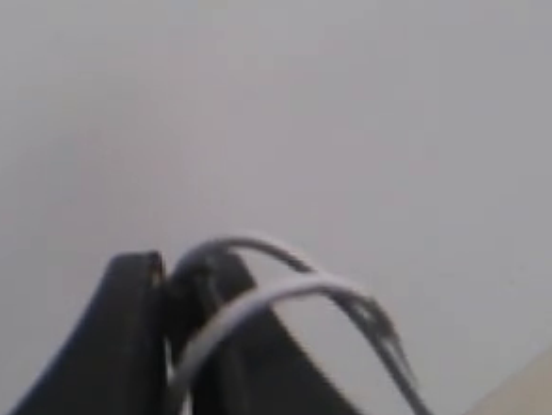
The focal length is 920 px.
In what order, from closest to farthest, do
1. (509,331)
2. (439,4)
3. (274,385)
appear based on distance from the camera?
(274,385)
(439,4)
(509,331)

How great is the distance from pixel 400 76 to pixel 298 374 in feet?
1.819

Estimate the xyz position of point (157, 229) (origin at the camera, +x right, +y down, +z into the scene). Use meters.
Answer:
(-0.072, 0.014, 0.566)

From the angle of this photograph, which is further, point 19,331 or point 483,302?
point 483,302

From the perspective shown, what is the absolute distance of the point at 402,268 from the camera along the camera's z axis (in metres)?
0.684

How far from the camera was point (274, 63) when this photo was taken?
0.572 meters

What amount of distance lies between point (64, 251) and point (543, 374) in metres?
0.422

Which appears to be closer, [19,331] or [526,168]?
[19,331]

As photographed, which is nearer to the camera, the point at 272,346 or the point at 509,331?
the point at 272,346

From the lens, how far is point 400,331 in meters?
0.701

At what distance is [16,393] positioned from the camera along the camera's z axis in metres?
0.553

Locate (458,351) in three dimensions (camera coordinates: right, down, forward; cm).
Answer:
(13.4, 10.4, 74.0)

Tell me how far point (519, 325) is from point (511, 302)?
22mm

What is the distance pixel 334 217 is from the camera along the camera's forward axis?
2.090 feet

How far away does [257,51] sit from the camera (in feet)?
1.844

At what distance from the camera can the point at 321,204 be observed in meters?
0.628

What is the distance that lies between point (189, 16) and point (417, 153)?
208 mm

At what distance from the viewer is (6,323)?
535 mm

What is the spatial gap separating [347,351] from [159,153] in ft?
0.707

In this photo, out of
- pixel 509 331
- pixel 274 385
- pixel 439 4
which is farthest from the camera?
pixel 509 331

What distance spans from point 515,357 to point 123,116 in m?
0.400

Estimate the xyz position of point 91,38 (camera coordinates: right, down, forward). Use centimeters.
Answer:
(-10.2, -9.3, 50.1)

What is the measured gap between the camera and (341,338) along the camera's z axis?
670 millimetres
